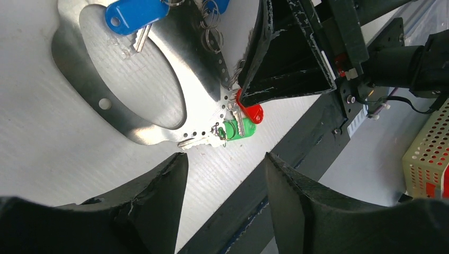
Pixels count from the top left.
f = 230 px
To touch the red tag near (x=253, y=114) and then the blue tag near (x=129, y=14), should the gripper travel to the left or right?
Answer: left
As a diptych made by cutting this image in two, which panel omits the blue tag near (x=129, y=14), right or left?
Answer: right
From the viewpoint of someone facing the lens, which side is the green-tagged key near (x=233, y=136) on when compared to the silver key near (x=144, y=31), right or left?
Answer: left
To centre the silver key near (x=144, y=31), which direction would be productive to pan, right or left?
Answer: left
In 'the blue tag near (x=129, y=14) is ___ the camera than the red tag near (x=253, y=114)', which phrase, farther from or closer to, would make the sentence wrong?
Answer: farther from
